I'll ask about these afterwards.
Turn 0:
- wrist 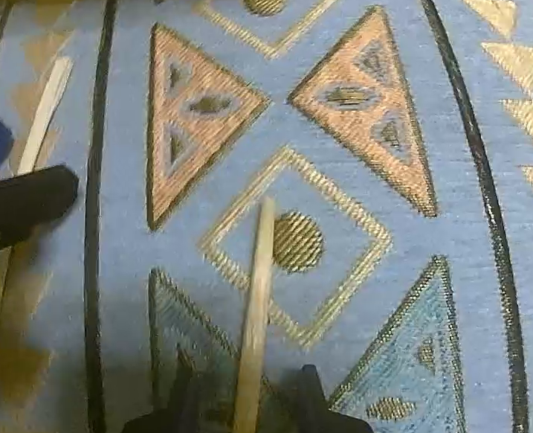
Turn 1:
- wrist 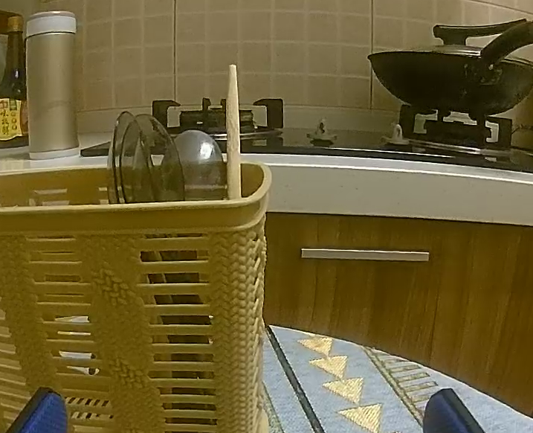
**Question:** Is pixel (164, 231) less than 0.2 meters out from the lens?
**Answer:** Yes

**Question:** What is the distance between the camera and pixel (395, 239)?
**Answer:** 0.488 meters

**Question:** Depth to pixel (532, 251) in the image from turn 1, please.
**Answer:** 0.486 meters

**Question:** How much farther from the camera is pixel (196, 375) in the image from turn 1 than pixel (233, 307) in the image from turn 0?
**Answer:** 0.034 meters

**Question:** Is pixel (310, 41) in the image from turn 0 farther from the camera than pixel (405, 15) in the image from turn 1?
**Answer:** No

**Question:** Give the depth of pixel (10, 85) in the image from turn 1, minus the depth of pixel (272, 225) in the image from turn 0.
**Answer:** 0.642 meters

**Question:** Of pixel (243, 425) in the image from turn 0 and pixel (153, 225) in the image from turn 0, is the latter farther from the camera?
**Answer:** Yes

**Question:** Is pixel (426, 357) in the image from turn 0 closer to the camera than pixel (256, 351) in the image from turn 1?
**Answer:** Yes

